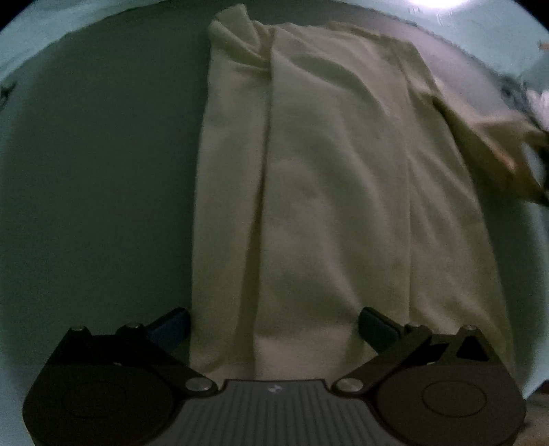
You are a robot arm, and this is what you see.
Question: Where along the depth axis is the surface at (98,408), counting from the camera in centimeters?
Answer: about 4.4 cm

Question: Find the depth of the surface at (154,413). I need it in centimeters.
Answer: about 4.8 cm

Question: Report the depth value at the surface at (253,337). I need it in centimeters.
Answer: about 13.1 cm

Question: I want to know how far the surface at (85,273) is from the camera. I need it in centimeters.
Answer: about 13.4 cm

Question: What distance separates the surface at (112,70) from the camera in centimeters?
Answer: about 18.7 cm

Question: For the surface at (440,230) and the surface at (320,409), which is farther from the camera?
Answer: the surface at (440,230)

Question: Can you estimate how far the surface at (98,408) is from the surface at (440,230) in centimeters?
Answer: about 21.5 cm

